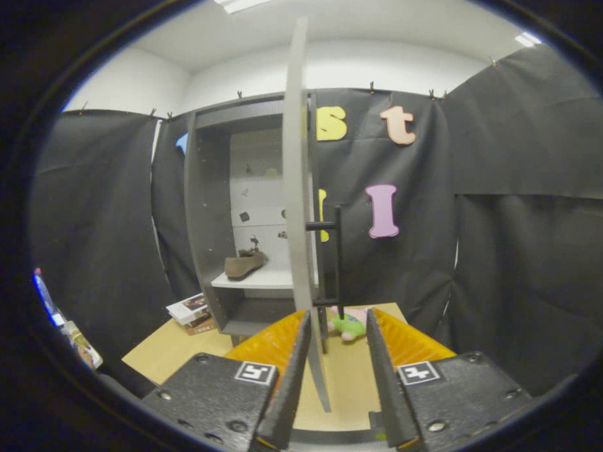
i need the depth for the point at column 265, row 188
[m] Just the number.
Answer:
0.826
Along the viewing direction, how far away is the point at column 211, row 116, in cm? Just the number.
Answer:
53.7
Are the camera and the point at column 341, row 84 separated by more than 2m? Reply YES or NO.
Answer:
NO
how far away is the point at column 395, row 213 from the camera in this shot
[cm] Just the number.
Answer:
104.5
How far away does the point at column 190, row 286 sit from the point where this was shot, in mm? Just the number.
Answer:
1144
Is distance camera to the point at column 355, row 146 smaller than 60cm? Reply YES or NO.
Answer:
NO
